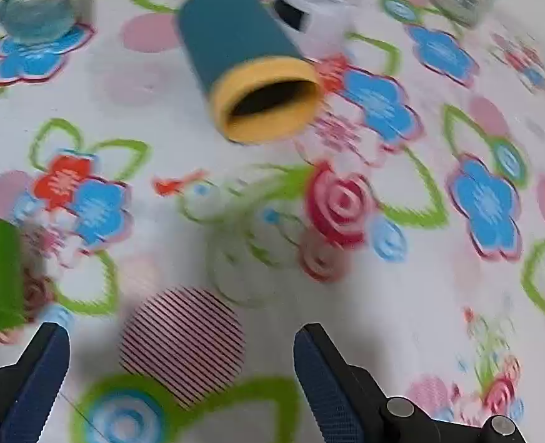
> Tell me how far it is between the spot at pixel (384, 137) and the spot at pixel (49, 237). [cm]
around 22.8 centimeters
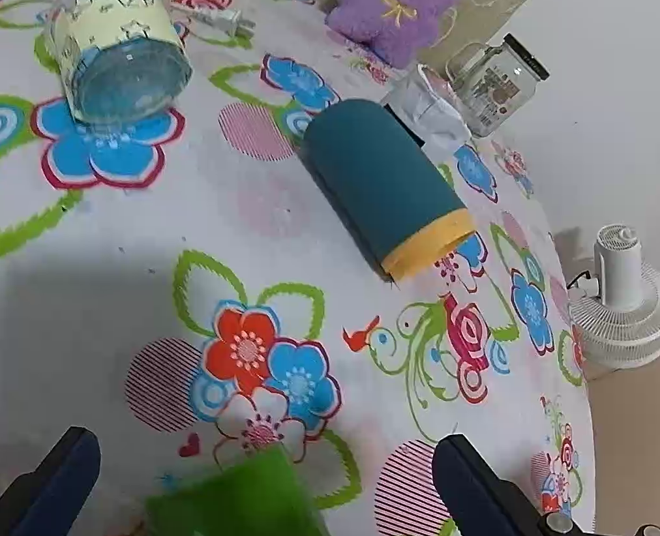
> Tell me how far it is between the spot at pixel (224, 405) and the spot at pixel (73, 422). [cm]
around 6.1 centimeters
